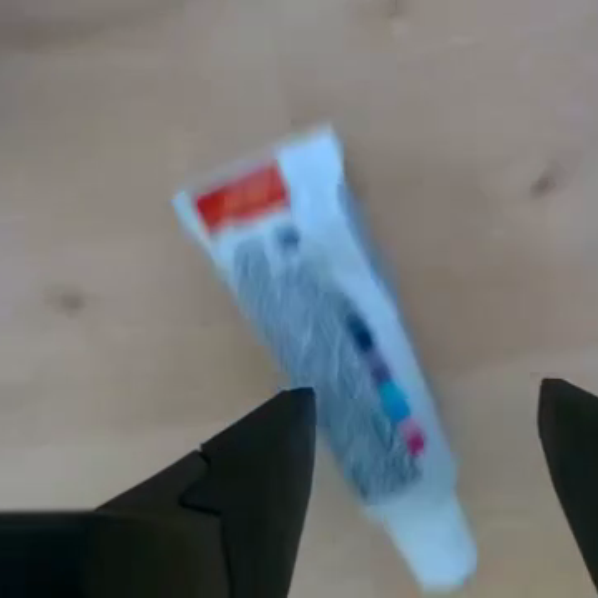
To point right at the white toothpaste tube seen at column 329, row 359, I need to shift 0.02 m to the left and 0.01 m up.
